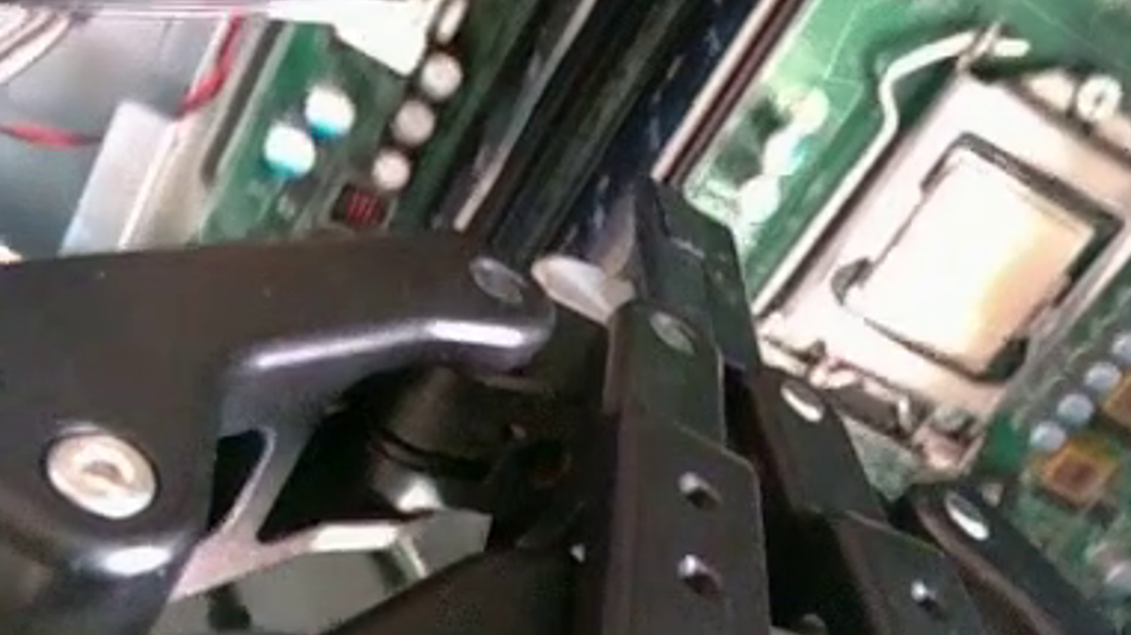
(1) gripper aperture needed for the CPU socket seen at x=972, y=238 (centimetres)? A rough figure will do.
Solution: around 6 cm
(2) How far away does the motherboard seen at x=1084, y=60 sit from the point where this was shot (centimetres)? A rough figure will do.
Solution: around 19 cm
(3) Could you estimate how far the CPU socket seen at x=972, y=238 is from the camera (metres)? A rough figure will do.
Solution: around 0.20 m
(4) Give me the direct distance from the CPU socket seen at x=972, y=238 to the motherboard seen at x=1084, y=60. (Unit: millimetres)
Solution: around 34 mm
